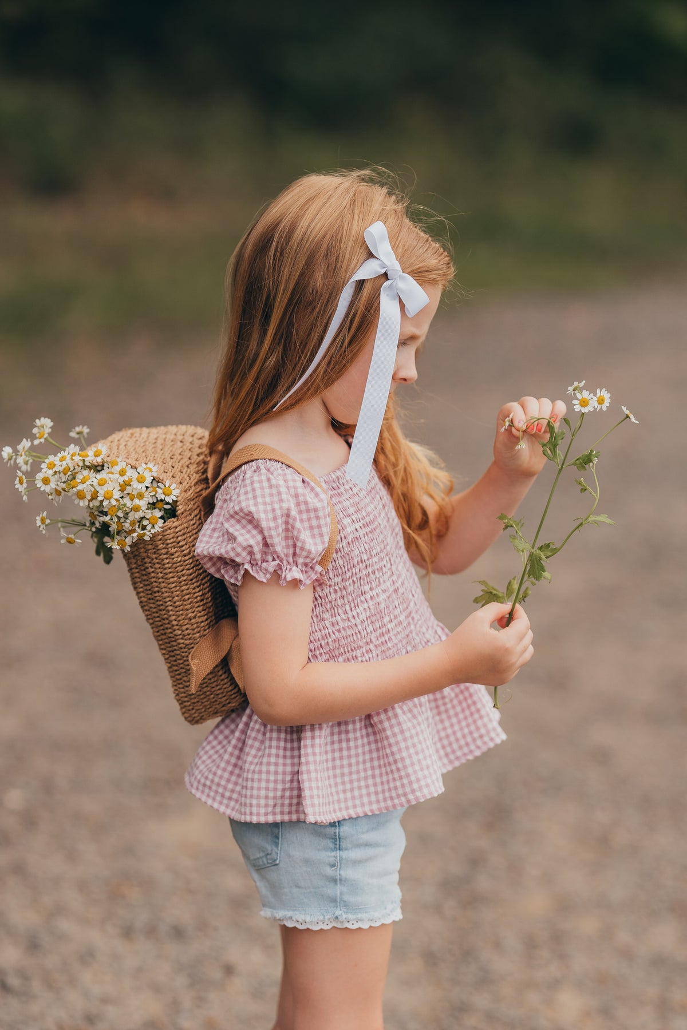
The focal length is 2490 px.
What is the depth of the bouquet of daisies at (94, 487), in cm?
191.4
